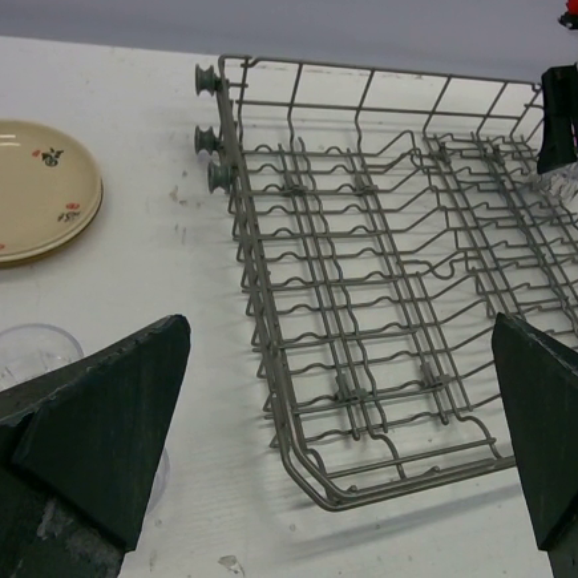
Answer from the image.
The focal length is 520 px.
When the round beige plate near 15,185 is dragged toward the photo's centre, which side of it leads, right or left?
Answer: right
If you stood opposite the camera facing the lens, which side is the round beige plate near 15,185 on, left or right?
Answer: right
